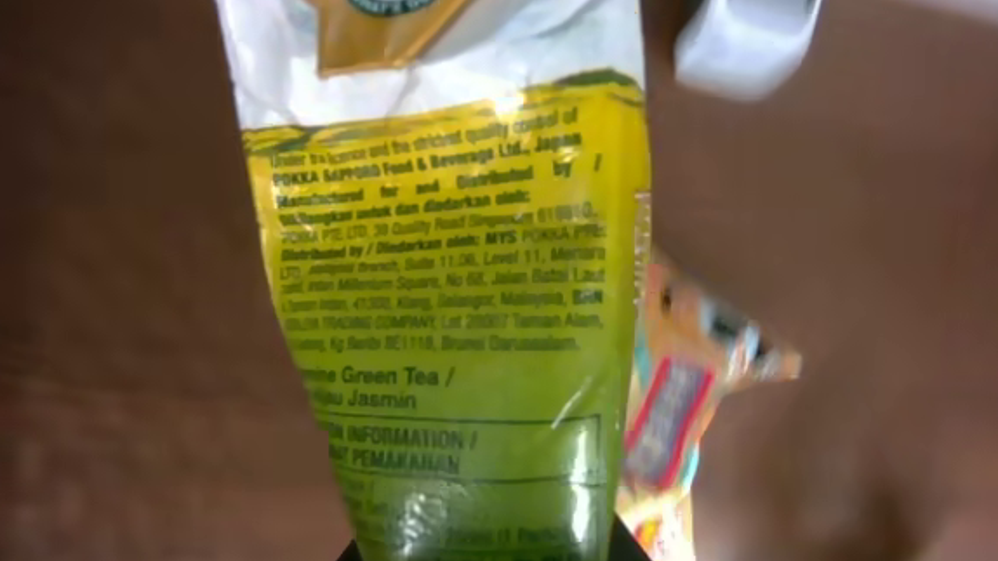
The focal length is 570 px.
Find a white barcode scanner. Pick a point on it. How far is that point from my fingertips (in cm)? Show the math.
Where the fingertips would meet: pixel (492, 499), depth ≈ 9.5 cm
White barcode scanner: pixel (745, 39), depth ≈ 42.3 cm
Forward = object depth − fingertip depth = 42.3 − 9.5 = 32.8 cm
Right of the fingertips ≈ 18.7 cm
Down from the fingertips ≈ -23.1 cm
Straight-line distance = √(forward² + right² + down²) = √(32.8² + 18.7² + (-23.1)²) = 44.3 cm
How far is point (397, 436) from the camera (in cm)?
6.3
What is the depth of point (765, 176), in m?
0.486
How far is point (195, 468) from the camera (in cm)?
35.4
